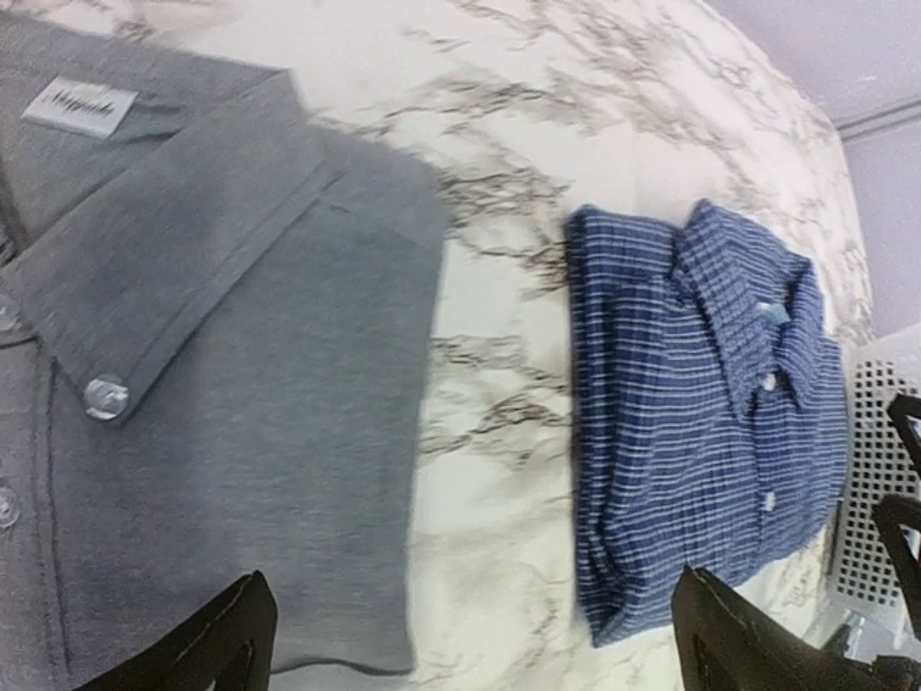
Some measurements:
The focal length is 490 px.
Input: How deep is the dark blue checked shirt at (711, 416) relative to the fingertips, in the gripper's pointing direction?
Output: Around 5.4in.
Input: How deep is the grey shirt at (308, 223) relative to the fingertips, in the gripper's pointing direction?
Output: Around 3.7in.
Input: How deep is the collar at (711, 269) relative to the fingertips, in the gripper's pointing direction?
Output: Around 6.4in.
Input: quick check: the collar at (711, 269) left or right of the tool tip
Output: Right.
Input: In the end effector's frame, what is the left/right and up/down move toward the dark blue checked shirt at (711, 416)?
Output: Right: 5.0in, down: 1.6in.
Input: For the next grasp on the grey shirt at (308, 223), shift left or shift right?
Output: Left.
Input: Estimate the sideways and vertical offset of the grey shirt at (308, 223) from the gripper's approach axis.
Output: Left: 2.2in, up: 2.5in.
